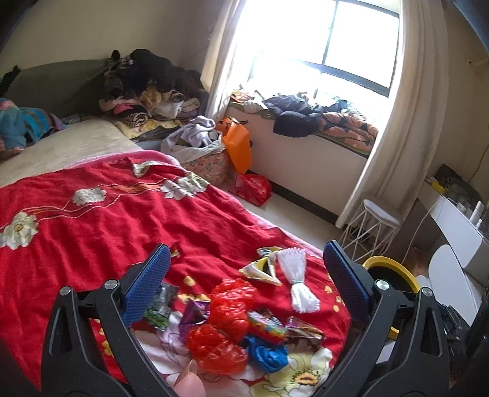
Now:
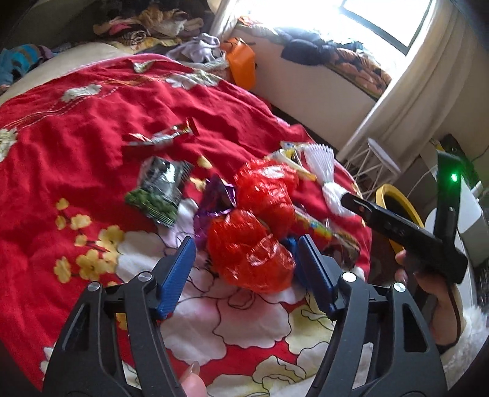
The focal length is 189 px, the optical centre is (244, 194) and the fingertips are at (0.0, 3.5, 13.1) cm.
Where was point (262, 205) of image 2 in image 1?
[222, 322]
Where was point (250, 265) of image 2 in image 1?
[210, 359]
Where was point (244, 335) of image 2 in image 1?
out of view
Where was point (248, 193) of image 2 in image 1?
[213, 311]
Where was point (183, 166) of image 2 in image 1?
[170, 291]
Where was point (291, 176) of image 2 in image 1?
[249, 295]
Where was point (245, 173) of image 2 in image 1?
[215, 294]
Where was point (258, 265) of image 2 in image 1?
[215, 359]
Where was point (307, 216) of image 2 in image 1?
[266, 320]
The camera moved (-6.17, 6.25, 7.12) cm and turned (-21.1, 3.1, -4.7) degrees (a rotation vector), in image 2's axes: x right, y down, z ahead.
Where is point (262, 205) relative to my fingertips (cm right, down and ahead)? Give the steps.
In image 1: (222, 322)
Lens distortion: too large to triangulate
Depth by eye ~ 15.2 cm
Right of the camera = (x - centre x) * depth / focal length = (262 - 244) * 15.2 / 189 = 1.4 cm
Down from the camera = (y - centre y) * depth / focal length = (205 - 194) * 15.2 / 189 = 0.9 cm
Offset = (right, down, depth) - fingertips = (1.4, 0.9, 15.2) - (0.0, 3.5, 13.1) = (1.4, -2.6, 2.1) cm
Between the fingers? no
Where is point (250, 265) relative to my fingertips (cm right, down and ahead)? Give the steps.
In image 1: (210, 359)
Lens distortion: too large to triangulate
Depth by eye ~ 12.2 cm
Right of the camera ~ 0.4 cm
Down from the camera ~ 4.8 cm
Offset = (right, down, depth) - fingertips = (0.4, 4.8, 12.2) - (0.0, 3.5, 13.1) = (0.4, 1.3, -0.9) cm
Between the fingers? maybe
